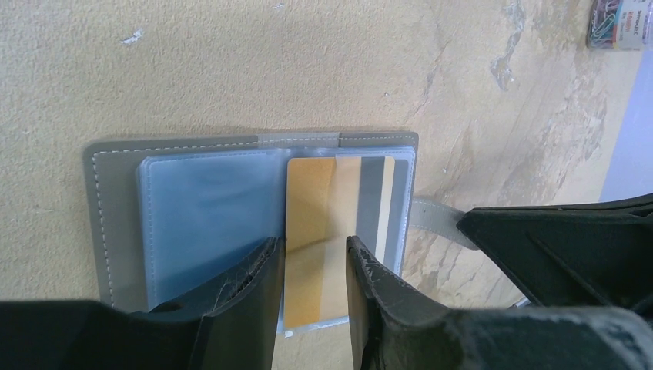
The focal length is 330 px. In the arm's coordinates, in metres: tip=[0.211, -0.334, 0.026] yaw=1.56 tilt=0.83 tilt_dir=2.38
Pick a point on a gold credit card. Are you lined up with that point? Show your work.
Gold credit card: at (312, 193)
Going straight down, the gripper lands at: (307, 239)
Offset right in the picture: about 0.003 m
Offset up in the picture: about 0.022 m
Picture right, in the arm's axes = (cos(yaw), sin(yaw)) = (cos(1.56), sin(1.56)) = (0.011, 1.000)
Picture up, in the arm's axes = (-sin(yaw), cos(yaw)) = (-1.000, 0.011)
Move = offset right * picture right + offset up * picture up = 0.003 * (0.011, 1.000) + 0.022 * (-1.000, 0.011) = (-0.022, 0.003) m
Goal = tip + move = (0.211, -0.334) + (-0.022, 0.003) = (0.189, -0.331) m
Distance to move = sqrt((-0.022)^2 + 0.003^2) = 0.022 m
Lined up (within 0.02 m)? 0.022 >= 0.02, so no
